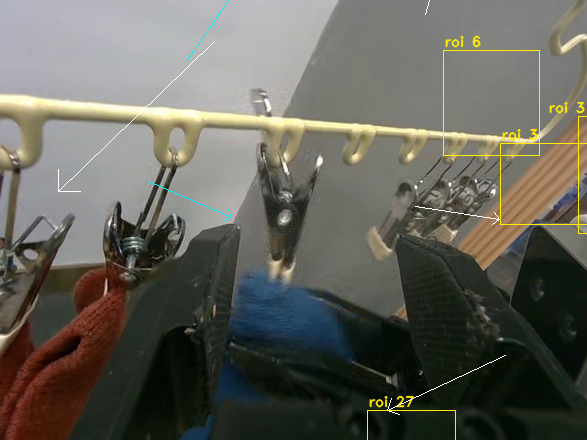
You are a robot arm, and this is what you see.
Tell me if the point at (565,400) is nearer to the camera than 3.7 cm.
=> no
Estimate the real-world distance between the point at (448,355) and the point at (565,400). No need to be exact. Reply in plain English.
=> 2 cm
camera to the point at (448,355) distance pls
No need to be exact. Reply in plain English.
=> 8 cm or so.
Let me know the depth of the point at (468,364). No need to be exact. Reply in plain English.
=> Depth: 7 cm.
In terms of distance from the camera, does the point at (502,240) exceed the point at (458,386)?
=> yes
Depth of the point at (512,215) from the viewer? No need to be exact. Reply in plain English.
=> 41 cm.
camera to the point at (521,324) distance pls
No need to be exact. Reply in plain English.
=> Looks like 7 cm.
